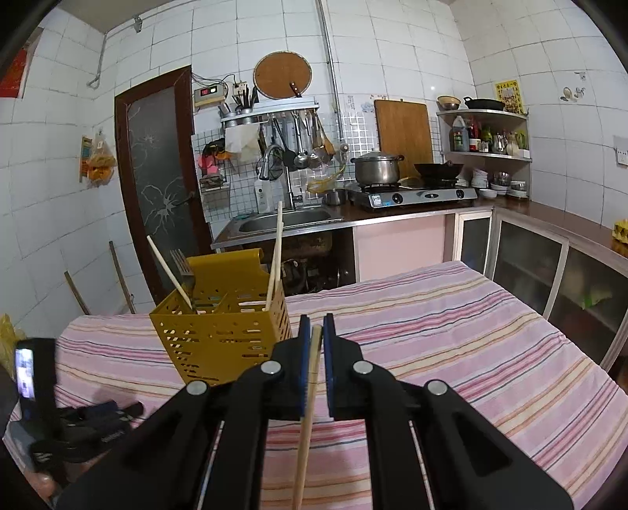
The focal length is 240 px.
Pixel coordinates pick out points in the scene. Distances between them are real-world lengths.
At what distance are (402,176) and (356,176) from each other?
48.8 cm

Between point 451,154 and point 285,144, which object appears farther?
point 451,154

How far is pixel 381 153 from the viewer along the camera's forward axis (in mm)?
1142

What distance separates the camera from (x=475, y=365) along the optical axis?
0.240 meters

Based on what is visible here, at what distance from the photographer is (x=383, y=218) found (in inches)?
40.55

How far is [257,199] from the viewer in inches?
58.49

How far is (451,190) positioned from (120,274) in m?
2.355

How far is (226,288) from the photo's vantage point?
0.294 m

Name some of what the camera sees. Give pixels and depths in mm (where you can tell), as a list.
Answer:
- fork [183, 271]: 282 mm
- held chopstick [308, 408]
- yellow holder [220, 334]: 227 mm

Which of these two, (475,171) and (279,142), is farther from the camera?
(475,171)

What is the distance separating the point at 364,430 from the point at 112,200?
198.8cm

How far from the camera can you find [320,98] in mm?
1315

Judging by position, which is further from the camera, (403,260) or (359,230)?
(403,260)

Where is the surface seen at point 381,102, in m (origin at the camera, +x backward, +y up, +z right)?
(-1.362, 1.065, 0.458)

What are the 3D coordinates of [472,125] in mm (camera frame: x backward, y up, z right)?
(-1319, 987, 1179)

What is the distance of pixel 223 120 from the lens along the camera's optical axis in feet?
3.923

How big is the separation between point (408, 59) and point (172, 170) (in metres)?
1.898

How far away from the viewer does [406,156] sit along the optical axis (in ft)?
4.928
